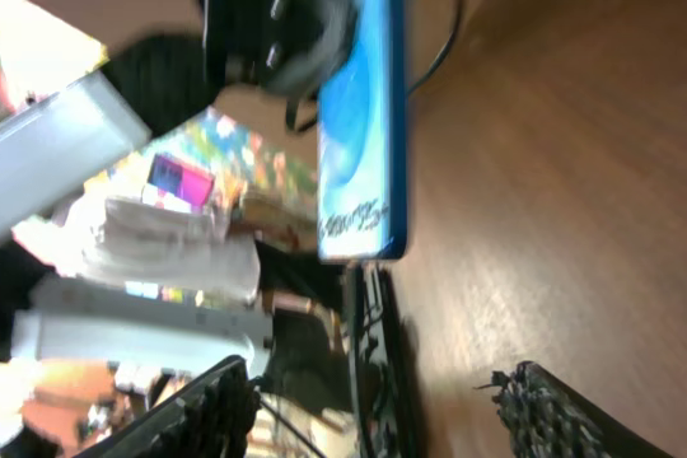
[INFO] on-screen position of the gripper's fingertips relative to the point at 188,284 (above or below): below
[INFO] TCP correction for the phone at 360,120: 0.9 centimetres left, 4.5 centimetres up
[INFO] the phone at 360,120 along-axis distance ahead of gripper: 7.8 centimetres
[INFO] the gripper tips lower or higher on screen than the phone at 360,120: lower
